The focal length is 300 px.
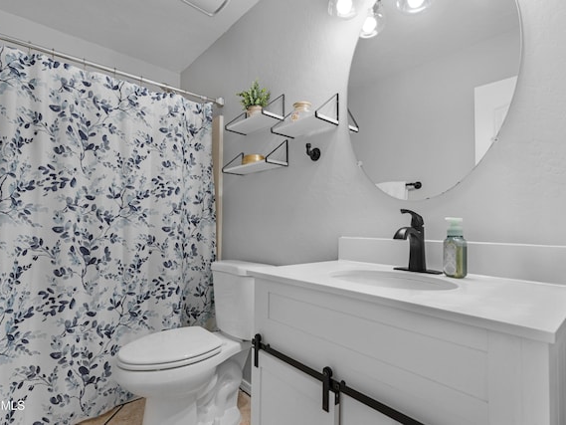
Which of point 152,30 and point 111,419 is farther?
point 152,30

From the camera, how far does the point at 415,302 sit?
594mm

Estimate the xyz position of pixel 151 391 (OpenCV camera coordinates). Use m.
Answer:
(-0.54, 0.73, 1.22)

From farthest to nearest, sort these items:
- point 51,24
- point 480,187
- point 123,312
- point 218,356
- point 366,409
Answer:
point 51,24 → point 123,312 → point 218,356 → point 480,187 → point 366,409

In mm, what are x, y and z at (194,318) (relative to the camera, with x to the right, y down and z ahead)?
(-588, 696, 1980)

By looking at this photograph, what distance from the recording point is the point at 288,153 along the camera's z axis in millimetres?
1623

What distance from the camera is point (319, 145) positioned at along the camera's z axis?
1.47 meters

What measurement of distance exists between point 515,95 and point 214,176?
66.4 inches

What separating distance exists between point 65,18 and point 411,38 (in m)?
2.18

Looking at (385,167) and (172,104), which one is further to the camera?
(172,104)

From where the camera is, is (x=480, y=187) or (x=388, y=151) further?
(x=388, y=151)

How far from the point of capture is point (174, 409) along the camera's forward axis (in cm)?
134

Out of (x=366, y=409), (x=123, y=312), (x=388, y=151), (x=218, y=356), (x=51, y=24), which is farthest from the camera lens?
(x=51, y=24)

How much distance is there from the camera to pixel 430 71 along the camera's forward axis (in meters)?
1.09

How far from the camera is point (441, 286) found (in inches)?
35.5

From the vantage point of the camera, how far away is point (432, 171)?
42.5 inches

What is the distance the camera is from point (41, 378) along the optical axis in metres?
1.43

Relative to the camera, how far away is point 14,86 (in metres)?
1.38

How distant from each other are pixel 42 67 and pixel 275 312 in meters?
1.63

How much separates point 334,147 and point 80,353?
5.44ft

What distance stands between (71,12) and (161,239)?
1.58 m

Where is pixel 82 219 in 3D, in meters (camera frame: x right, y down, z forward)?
(-1.06, 0.04, 1.56)

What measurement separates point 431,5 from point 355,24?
31 cm
